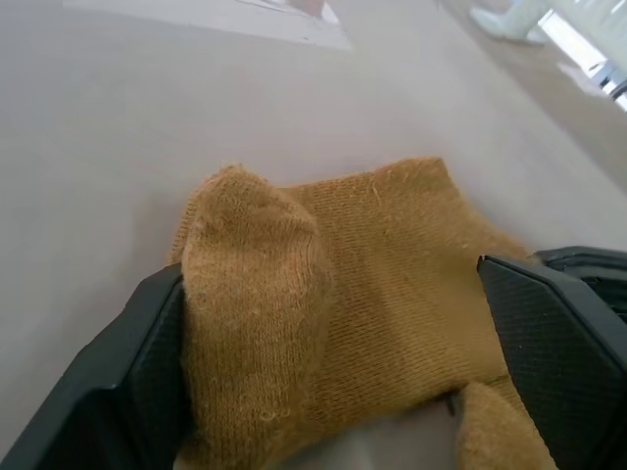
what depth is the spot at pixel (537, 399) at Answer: 7 centimeters
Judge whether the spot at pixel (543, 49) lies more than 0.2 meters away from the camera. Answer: Yes
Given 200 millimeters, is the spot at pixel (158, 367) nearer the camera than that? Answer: Yes
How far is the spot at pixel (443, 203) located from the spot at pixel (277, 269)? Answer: 9 centimeters
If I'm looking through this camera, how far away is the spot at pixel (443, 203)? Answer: 16 centimeters
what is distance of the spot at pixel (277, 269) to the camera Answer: 9 centimeters
